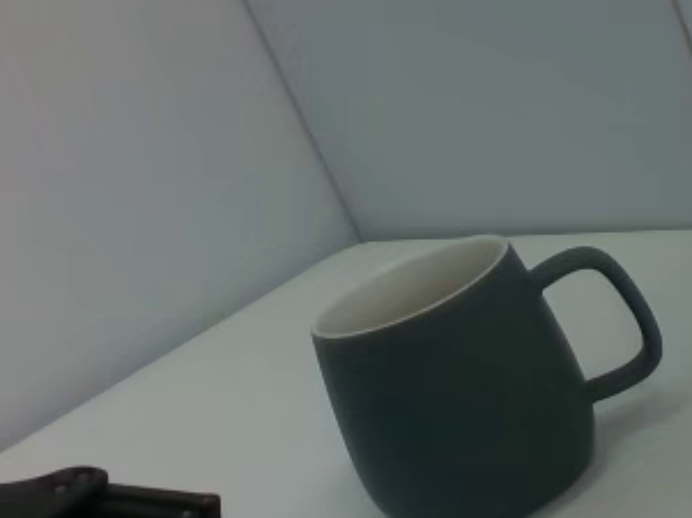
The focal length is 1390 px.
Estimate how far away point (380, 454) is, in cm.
49.5
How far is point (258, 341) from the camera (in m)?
0.849
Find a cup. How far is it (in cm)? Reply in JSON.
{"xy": [463, 394], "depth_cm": 47.9}
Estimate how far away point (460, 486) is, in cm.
48.8
